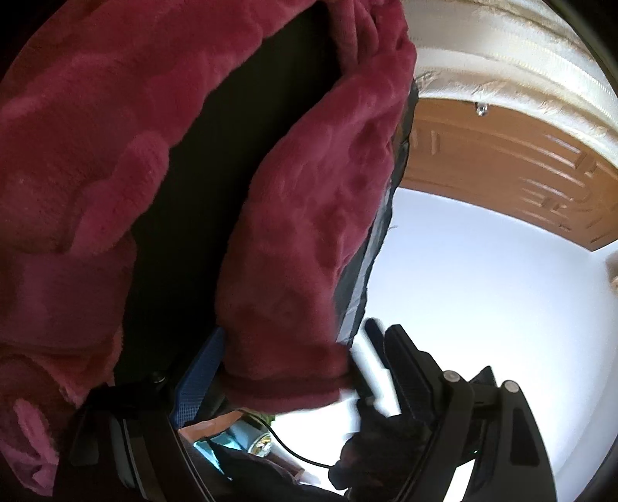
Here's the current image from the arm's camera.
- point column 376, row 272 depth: 129.1 cm
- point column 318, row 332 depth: 10.7 cm
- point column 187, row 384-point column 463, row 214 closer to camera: point column 187, row 384
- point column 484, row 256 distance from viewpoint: 102.1 cm
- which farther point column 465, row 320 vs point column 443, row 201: point column 443, row 201
